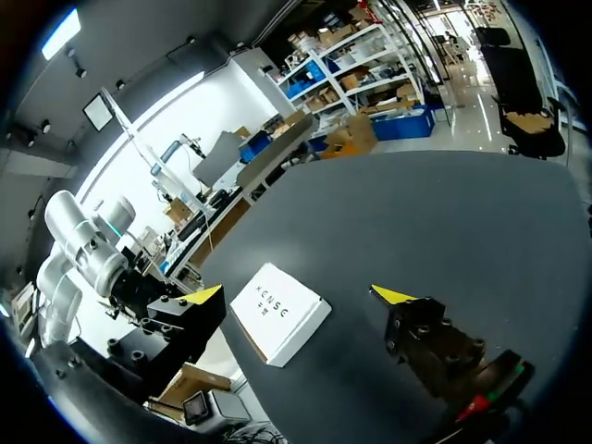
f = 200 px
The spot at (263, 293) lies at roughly 373 mm from the camera.
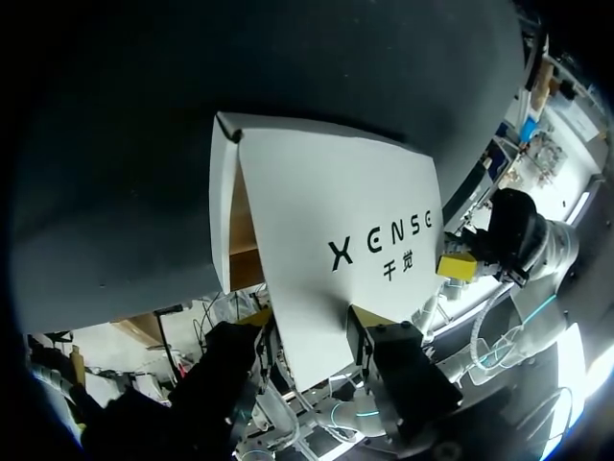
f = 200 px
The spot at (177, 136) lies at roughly 82 mm from the camera.
